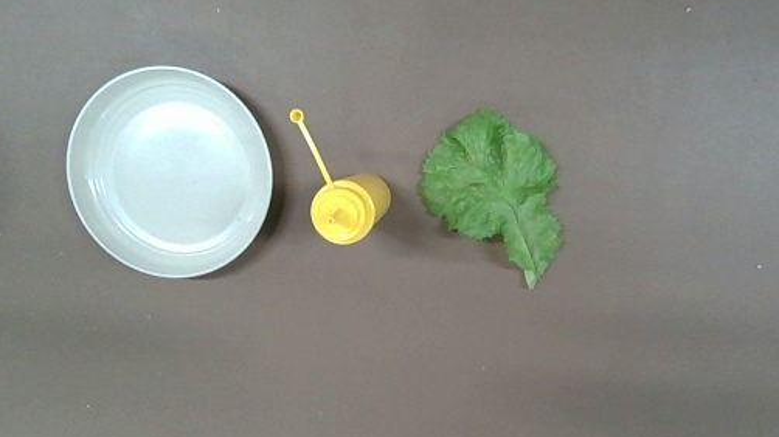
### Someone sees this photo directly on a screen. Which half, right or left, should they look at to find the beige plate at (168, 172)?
Left

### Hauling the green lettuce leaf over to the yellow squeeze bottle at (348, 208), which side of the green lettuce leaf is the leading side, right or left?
Left

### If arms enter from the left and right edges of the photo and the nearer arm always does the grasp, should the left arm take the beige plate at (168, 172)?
Yes

